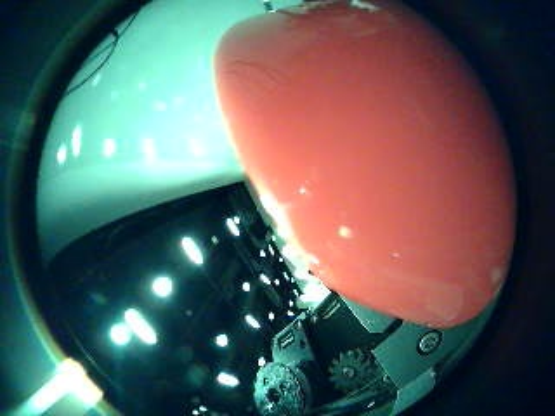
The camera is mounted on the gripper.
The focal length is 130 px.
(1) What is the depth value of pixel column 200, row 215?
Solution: ~3.49 m.
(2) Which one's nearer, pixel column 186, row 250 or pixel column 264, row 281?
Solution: Pixel column 186, row 250.
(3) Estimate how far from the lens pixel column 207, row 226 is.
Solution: ~3.56 m.
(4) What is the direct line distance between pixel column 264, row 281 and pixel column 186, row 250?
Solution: ~3.19 m.
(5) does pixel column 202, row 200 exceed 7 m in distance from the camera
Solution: No.
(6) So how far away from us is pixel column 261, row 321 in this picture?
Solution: ~3.60 m.
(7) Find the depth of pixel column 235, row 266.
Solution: ~3.83 m.
